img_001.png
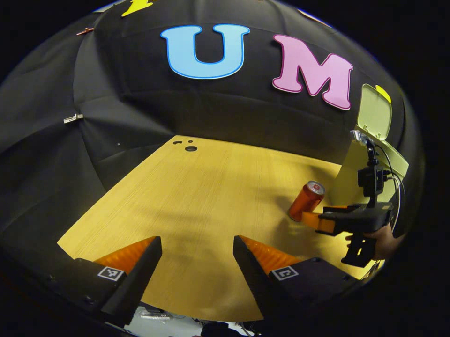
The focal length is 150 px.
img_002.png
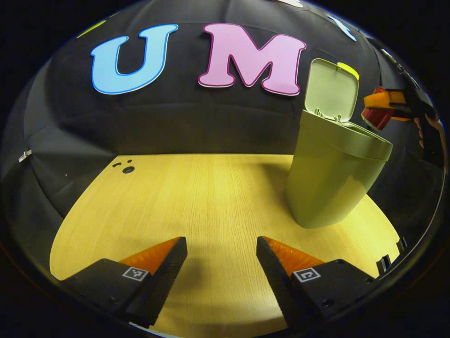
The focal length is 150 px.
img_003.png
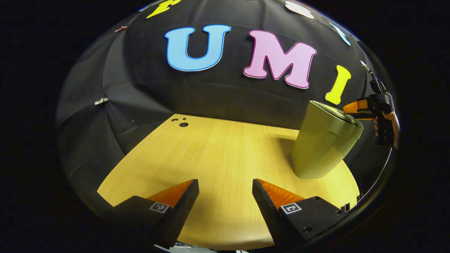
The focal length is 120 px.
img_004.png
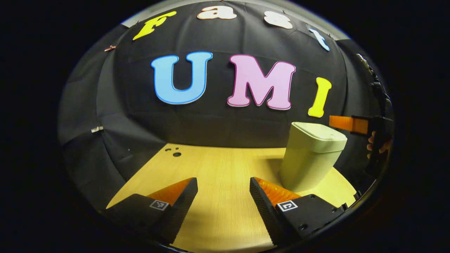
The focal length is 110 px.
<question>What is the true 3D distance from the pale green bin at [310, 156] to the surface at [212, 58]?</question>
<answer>620 millimeters</answer>
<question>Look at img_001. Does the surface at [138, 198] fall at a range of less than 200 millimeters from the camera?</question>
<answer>nope</answer>
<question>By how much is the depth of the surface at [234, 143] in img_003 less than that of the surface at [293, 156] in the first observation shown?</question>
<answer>155 millimeters</answer>
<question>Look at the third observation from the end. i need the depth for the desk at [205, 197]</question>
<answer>427 millimeters</answer>
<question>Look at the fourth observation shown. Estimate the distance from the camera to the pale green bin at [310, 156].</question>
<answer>263 millimeters</answer>
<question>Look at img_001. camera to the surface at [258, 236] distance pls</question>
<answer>310 millimeters</answer>
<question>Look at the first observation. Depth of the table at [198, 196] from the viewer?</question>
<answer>400 millimeters</answer>
